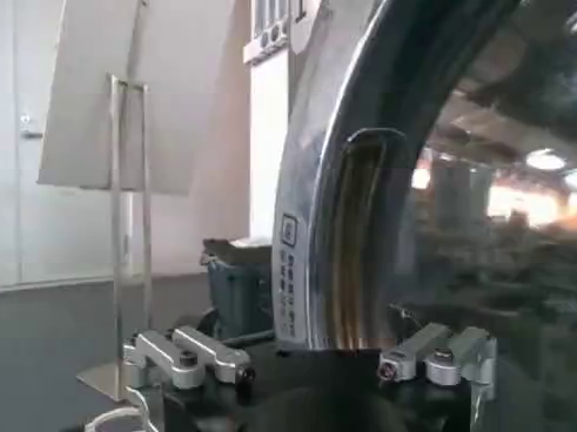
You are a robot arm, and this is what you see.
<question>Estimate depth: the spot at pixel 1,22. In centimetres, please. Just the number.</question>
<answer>231.6</answer>
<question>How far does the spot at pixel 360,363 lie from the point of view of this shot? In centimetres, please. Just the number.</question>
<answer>14.1</answer>
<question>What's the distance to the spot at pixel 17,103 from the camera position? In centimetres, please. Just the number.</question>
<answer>236.4</answer>
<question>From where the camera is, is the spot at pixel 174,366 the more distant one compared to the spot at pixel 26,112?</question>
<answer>Nope.</answer>
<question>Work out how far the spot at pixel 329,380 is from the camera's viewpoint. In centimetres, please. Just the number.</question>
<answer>13.0</answer>
